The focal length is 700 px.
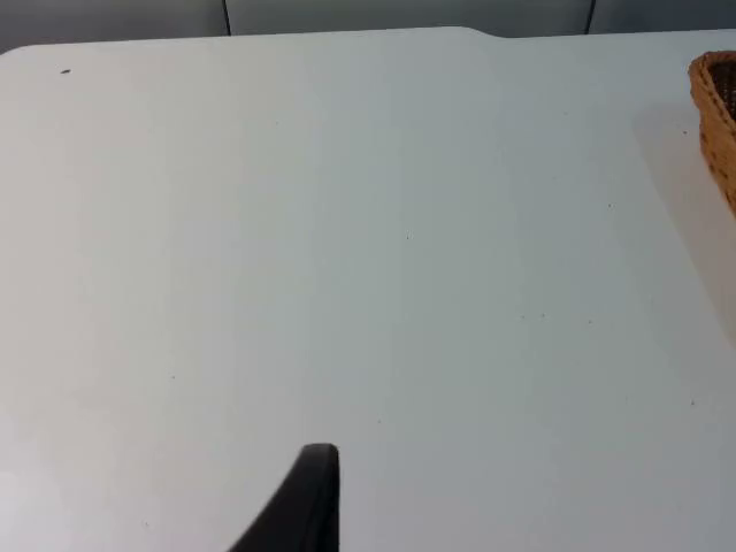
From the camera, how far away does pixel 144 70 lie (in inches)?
27.73

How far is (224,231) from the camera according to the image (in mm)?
555

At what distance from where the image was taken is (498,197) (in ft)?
1.903

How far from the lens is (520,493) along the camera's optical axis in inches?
16.25

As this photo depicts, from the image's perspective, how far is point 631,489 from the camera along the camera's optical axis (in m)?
0.415

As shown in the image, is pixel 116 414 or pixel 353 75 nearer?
pixel 116 414

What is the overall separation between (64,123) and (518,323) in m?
0.447

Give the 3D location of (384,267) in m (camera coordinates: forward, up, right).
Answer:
(0.530, 0.016, 0.009)

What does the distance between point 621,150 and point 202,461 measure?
0.435 m

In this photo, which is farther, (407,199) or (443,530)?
(407,199)

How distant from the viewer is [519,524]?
401 mm

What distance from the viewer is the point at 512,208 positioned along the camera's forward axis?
0.571 metres

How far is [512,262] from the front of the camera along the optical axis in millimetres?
532

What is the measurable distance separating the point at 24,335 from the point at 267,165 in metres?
0.236

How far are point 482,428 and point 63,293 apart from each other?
1.024ft

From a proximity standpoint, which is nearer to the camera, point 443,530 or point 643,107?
point 443,530

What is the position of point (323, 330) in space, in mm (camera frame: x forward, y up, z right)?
(491, -29, -34)

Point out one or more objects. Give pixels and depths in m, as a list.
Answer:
- rectangular tan woven wicker basket [717,116]: 0.547 m
